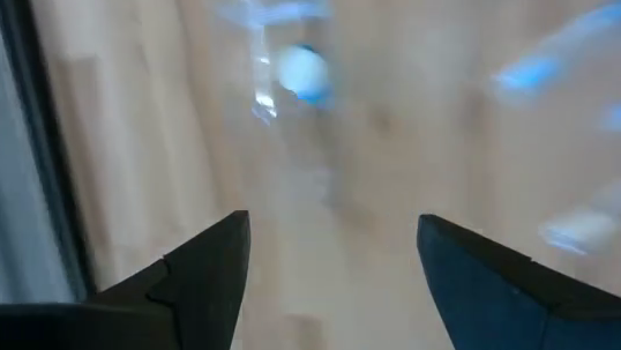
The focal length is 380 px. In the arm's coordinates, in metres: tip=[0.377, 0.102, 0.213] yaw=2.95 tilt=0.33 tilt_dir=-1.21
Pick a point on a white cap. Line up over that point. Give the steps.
White cap: at (300, 72)
Spot straight below the gripper: (359, 167)
Error right in the picture ≈ -0.051 m
Error up in the picture ≈ 0.084 m
Picture right, in the arm's axes = (cos(yaw), sin(yaw)) = (cos(2.95), sin(2.95)) = (-0.982, 0.190)
Picture up, in the arm's axes = (-sin(yaw), cos(yaw)) = (-0.190, -0.982)
Move = error right × picture right + error up × picture up = -0.051 × (-0.982, 0.190) + 0.084 × (-0.190, -0.982) = (0.034, -0.092) m
New position = tip + move = (0.377, 0.102) + (0.034, -0.092) = (0.411, 0.010) m
Distance to move = √(0.034² + (-0.092)²) = 0.098 m
Lined up before the move (within 0.02 m)? 0.098 ≥ 0.02, so no
